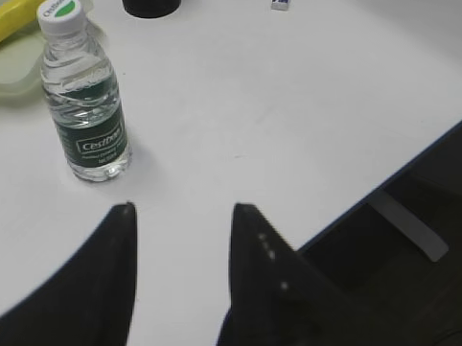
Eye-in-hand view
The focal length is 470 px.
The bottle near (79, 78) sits 23.7 cm from the gripper's fingertips.
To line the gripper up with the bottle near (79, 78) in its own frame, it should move 7.1 cm left and 2.4 cm down.
